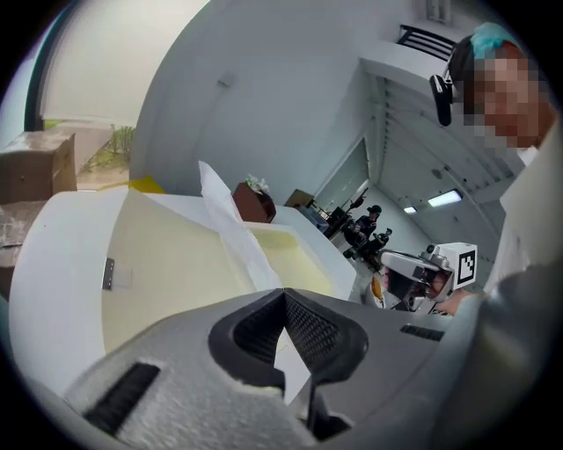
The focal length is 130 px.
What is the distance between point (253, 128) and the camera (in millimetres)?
811

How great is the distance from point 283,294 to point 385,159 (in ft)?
13.944

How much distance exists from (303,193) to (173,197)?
1722 millimetres

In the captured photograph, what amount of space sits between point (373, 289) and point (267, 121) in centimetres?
316.4

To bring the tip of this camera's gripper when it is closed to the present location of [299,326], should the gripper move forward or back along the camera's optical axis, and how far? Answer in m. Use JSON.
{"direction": "back", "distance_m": 0.033}

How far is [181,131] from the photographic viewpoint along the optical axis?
54.7 centimetres

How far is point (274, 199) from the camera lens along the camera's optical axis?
1591mm

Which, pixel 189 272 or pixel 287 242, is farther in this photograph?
pixel 287 242

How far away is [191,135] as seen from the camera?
601 millimetres

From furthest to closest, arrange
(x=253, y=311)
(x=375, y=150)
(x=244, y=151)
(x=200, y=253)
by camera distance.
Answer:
(x=375, y=150) > (x=244, y=151) > (x=200, y=253) > (x=253, y=311)

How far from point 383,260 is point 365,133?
8.370 feet

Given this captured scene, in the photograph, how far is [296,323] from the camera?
0.264 feet

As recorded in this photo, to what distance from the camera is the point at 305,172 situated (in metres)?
1.585

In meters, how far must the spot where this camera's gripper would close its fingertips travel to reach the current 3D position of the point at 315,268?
0.325

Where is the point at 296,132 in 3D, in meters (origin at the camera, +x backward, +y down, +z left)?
(-1.048, -0.836, -0.140)

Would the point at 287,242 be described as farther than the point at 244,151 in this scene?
No

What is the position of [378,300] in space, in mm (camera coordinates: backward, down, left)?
(-2113, 1520, -1962)

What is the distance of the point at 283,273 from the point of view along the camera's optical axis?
36.9 centimetres

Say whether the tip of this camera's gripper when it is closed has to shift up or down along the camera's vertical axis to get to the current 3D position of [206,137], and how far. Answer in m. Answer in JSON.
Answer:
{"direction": "up", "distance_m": 0.593}

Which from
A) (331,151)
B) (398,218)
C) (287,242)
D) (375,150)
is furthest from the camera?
(398,218)

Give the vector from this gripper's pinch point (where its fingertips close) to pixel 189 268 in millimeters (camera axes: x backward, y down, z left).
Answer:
(-117, 34, 191)

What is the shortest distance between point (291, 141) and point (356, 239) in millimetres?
2011

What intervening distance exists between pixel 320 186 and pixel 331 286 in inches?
79.15

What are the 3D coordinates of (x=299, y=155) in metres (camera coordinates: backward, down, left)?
(-1.290, -0.734, -0.190)

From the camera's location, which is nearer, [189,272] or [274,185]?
[189,272]

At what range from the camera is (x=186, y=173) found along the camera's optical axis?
0.744m

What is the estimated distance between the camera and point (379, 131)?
170.4 cm
